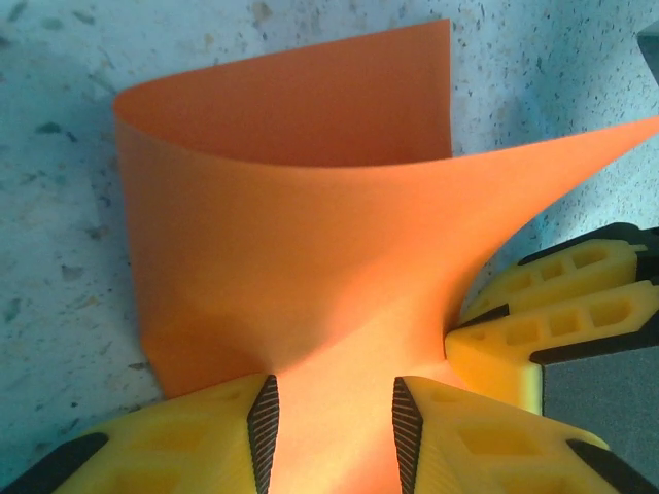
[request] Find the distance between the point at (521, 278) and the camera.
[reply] 14cm
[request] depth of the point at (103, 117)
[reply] 6cm
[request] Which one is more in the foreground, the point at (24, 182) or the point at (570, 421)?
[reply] the point at (24, 182)
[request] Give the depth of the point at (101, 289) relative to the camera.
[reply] 7cm
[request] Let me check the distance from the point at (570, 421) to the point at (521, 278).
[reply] 5cm
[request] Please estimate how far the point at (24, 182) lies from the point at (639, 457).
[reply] 15cm
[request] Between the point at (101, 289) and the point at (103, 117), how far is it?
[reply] 3cm
